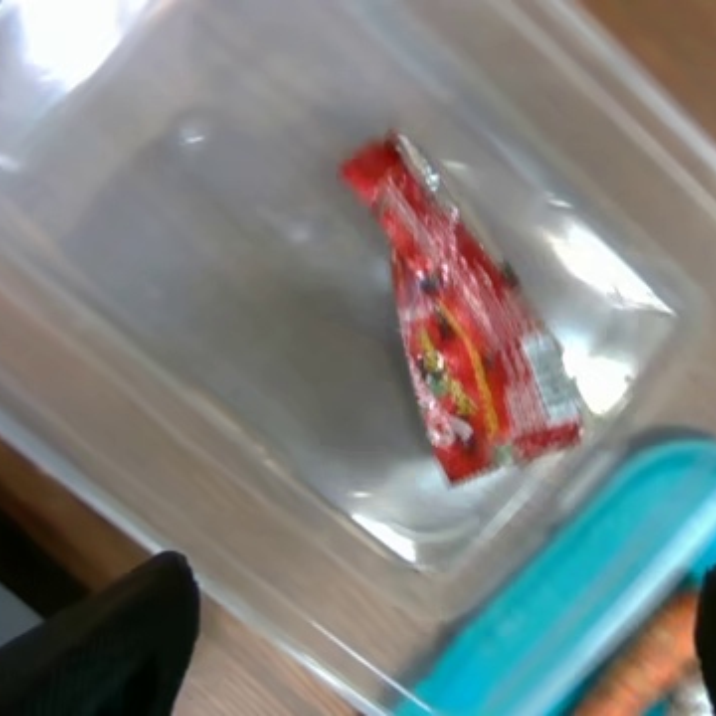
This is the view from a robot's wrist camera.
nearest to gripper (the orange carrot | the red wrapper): red wrapper
